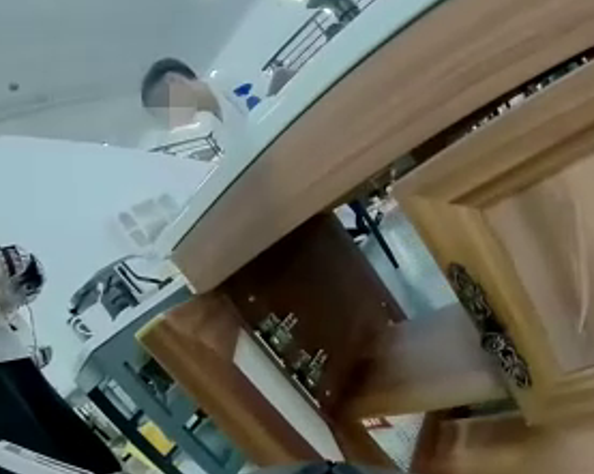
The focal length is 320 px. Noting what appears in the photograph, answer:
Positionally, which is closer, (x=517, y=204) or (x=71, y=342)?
(x=517, y=204)

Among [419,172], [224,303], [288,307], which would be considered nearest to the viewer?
[419,172]

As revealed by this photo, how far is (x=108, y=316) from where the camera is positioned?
0.94m

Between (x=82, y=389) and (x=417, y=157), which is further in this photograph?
(x=82, y=389)

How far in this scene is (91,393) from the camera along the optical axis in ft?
4.02

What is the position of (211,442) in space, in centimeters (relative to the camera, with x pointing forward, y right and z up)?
(90.2, -29.7, -64.7)

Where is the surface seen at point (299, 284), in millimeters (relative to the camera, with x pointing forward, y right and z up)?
(526, 3, -76)

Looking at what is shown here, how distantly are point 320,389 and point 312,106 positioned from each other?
0.38 meters

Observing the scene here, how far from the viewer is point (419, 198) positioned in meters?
0.24

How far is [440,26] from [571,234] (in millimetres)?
170

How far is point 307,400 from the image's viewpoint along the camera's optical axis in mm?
423

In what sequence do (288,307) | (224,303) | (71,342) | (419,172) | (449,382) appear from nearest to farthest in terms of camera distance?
(419,172) < (449,382) < (224,303) < (288,307) < (71,342)

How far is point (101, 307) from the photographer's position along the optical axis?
0.94m

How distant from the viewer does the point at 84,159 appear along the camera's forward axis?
153.00 inches

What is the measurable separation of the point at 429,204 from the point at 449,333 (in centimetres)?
28.9

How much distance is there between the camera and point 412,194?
24.3 centimetres

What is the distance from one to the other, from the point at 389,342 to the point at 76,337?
322.5 centimetres

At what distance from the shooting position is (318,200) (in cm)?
28.3

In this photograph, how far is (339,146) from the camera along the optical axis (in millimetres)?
256

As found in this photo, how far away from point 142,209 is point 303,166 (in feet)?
13.99

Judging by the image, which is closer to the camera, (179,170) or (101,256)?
(101,256)

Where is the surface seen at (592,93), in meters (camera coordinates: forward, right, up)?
(0.153, 0.177, 0.101)

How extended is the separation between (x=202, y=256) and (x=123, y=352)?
2.326 ft
